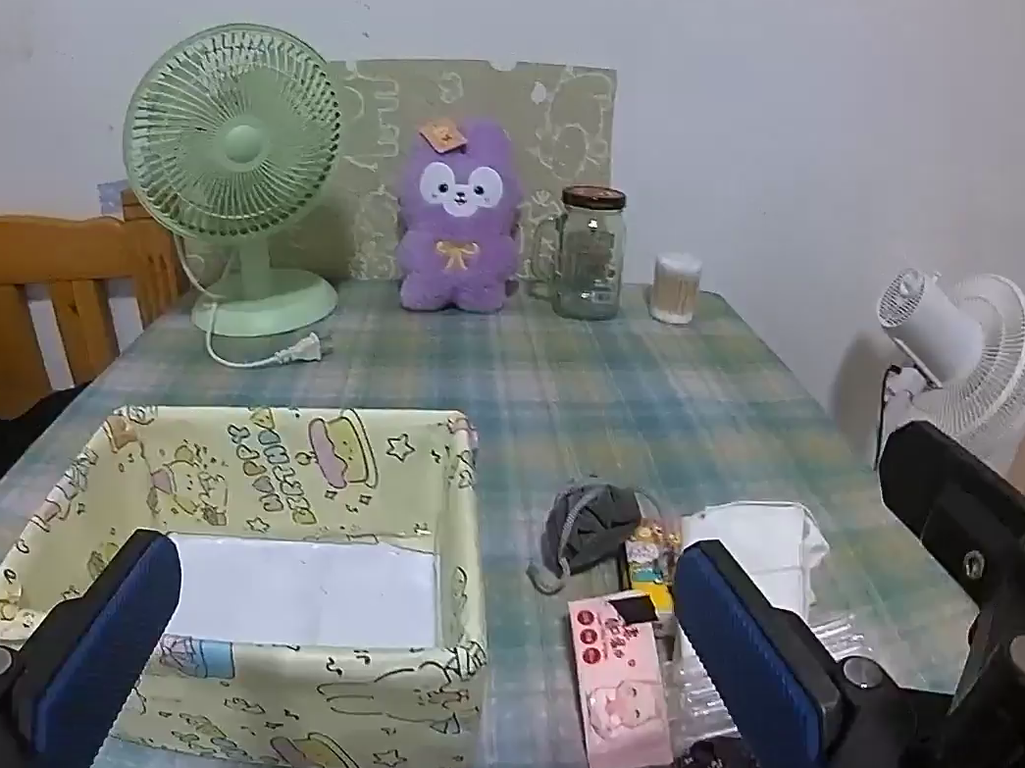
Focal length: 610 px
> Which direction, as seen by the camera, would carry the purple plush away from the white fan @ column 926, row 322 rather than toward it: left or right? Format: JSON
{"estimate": "left"}
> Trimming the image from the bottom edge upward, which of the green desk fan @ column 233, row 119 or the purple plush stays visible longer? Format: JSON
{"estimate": "the green desk fan"}
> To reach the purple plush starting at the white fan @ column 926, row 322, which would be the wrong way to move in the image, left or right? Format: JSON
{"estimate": "right"}
